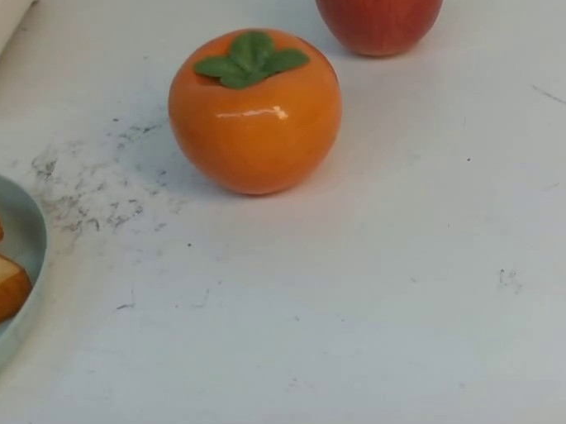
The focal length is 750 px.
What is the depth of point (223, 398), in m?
0.281
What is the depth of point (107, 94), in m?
0.462
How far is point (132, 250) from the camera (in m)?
0.349
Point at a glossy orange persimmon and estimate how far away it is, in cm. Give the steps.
Pixel: (254, 111)
Endpoints: (191, 56), (322, 161)
Size in pixels = sqrt((322 - 191)**2 + (161 - 56)**2) = 168 px
Physical size ~ 8.1 cm
Distance from the camera = focal length * physical size / size in pixels = 750 * 8.1 / 168 = 36.2 cm
